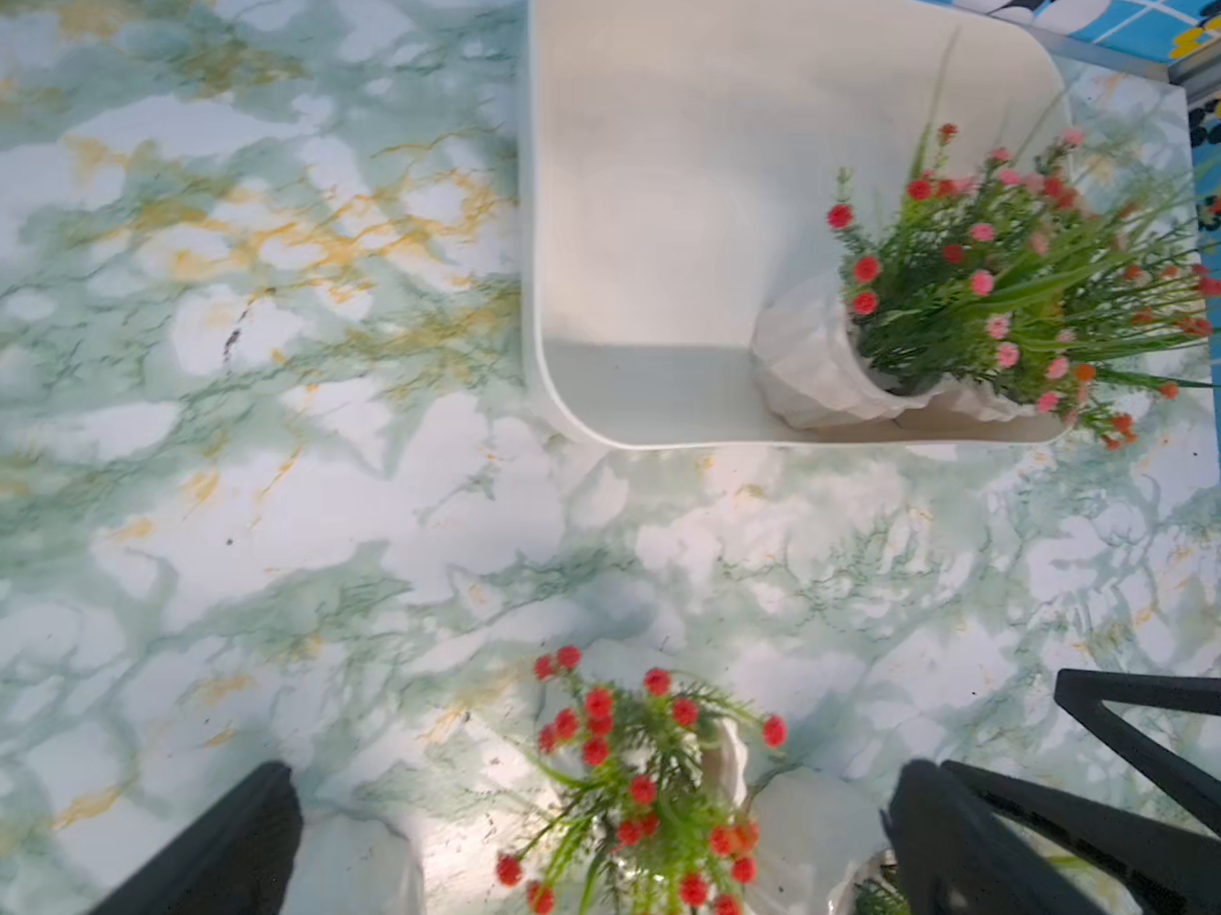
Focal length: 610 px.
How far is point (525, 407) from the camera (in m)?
0.358
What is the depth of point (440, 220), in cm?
34.9
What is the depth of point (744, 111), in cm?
41.4
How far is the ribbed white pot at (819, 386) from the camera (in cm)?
36.2
